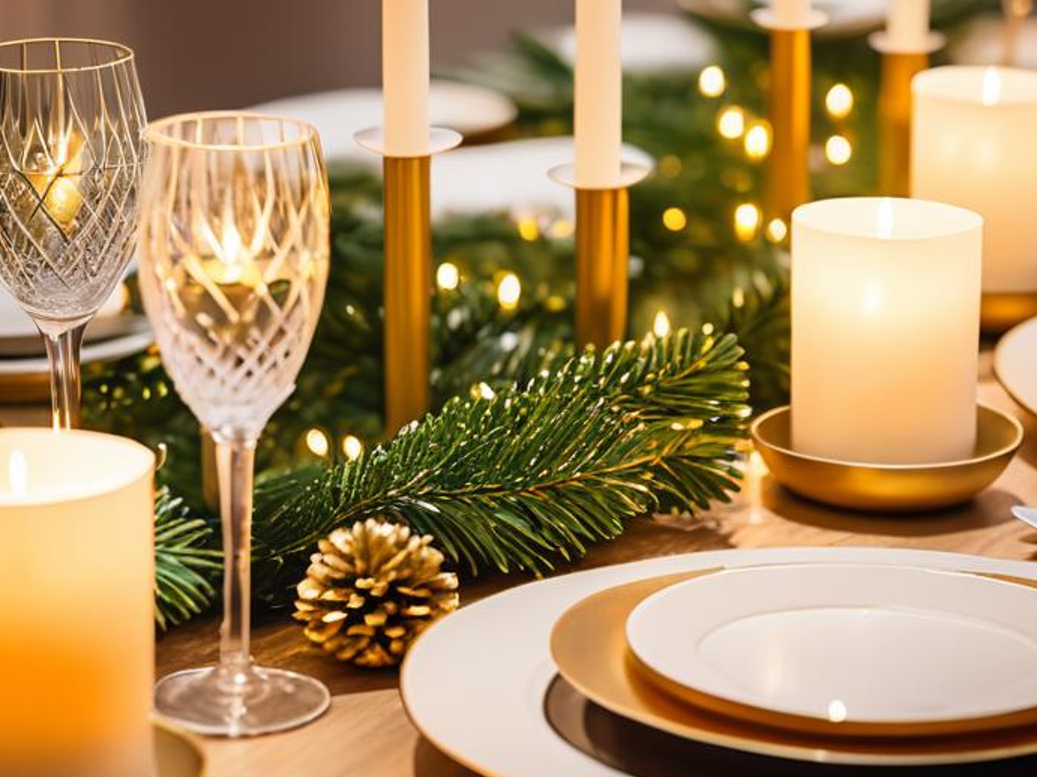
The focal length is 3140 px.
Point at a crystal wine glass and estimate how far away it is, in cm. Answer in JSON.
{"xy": [236, 351], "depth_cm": 109.4}
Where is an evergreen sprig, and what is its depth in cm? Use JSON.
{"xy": [532, 461], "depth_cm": 127.6}
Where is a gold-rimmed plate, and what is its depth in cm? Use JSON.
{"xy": [665, 713], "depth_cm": 106.0}
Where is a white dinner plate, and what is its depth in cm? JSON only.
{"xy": [874, 648], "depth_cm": 111.1}
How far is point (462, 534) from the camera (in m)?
1.246
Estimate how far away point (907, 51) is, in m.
1.671
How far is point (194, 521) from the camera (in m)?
1.260
